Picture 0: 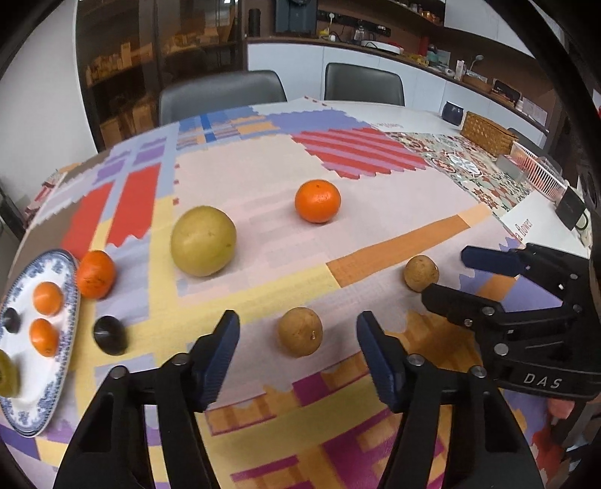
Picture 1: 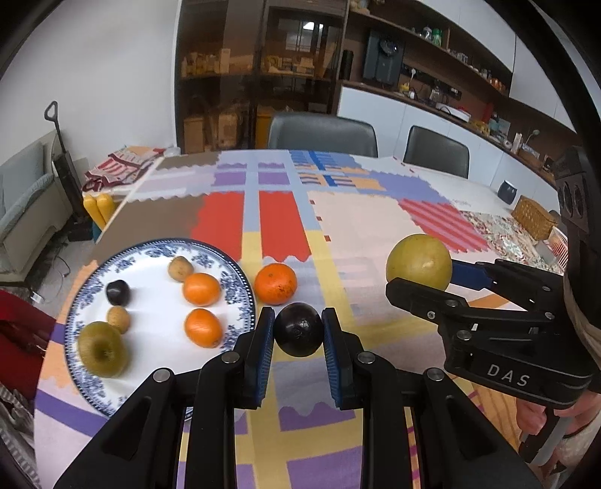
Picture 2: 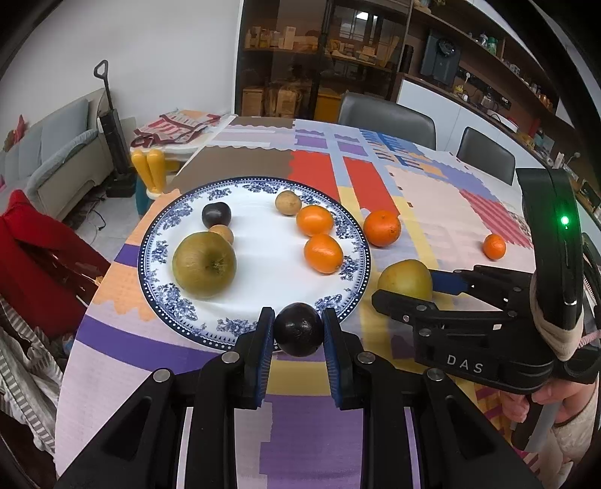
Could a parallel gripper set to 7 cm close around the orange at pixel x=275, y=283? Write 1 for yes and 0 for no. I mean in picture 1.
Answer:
1
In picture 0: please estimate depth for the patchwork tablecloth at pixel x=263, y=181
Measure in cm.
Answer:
The distance between the lens and the patchwork tablecloth at pixel x=263, y=181 is 25.0 cm.
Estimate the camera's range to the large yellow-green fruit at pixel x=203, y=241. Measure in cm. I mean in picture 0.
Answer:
The large yellow-green fruit at pixel x=203, y=241 sits 13.7 cm from the camera.
